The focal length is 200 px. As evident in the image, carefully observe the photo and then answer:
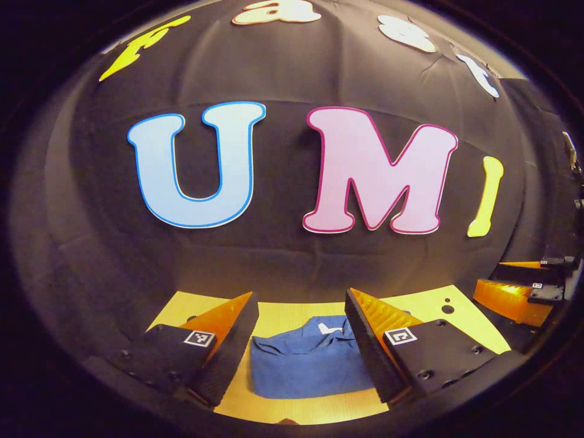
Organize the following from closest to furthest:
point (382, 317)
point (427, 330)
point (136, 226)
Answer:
point (427, 330) → point (382, 317) → point (136, 226)

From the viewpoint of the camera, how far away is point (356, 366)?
34.6 cm

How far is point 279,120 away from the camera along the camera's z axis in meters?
0.348

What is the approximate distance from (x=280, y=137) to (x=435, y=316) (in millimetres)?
759

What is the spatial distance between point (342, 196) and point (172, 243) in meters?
0.466

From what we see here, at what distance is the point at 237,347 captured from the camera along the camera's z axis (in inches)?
3.36

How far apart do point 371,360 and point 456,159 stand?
54.8 centimetres

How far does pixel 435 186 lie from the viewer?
1.243 feet

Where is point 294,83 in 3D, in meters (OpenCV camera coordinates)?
(0.000, -0.324, 0.318)

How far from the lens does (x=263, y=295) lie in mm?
563

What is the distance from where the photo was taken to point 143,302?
54.4 cm

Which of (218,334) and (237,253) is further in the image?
(237,253)

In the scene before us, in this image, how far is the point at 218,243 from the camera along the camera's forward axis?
0.470 metres

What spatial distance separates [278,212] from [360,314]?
13.78 inches

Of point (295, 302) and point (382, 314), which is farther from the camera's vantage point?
point (295, 302)

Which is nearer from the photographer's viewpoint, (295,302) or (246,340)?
(246,340)

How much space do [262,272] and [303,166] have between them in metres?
0.336

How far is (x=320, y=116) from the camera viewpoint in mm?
339

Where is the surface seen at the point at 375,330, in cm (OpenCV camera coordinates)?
(4.3, 6.5, 7.9)

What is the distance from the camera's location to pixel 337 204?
0.412m

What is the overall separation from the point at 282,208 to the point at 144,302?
71.5 cm

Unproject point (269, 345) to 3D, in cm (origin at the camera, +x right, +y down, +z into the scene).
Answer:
(-6.5, 38.8, 42.1)

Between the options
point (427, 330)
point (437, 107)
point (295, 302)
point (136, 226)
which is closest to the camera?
point (427, 330)
